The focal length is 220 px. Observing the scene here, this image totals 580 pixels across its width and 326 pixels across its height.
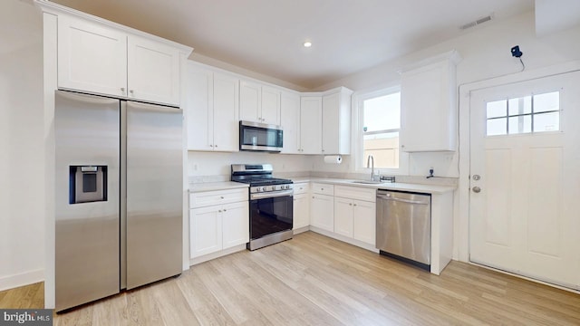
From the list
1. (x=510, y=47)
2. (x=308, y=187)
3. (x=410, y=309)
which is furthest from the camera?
(x=308, y=187)

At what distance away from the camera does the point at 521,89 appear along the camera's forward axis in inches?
94.8

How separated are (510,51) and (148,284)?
4.61 metres

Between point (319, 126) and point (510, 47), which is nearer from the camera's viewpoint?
point (510, 47)

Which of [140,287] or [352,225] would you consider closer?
[140,287]

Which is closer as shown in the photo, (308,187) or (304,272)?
(304,272)

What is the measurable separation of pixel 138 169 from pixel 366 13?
2.82m

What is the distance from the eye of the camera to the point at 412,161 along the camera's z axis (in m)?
3.22

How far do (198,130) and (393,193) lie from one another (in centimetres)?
265

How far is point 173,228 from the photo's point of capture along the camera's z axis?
7.75 feet

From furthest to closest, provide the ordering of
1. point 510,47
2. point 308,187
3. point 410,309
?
point 308,187 > point 510,47 > point 410,309

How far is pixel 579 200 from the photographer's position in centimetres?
212

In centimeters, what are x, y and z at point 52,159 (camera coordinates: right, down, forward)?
(-199, -3, 187)

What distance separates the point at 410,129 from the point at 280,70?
229 centimetres

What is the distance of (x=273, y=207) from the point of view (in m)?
3.34

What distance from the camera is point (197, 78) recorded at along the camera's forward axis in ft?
9.61

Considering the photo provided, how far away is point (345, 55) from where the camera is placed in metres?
3.34

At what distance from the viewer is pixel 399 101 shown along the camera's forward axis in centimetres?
349

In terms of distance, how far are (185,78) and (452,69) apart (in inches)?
127

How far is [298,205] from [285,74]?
2.36 meters

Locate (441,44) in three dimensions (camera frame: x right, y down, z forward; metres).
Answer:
(2.02, -1.57, 2.97)

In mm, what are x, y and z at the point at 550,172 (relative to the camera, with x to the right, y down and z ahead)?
(2634, 96, 2256)

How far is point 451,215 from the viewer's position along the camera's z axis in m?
2.84
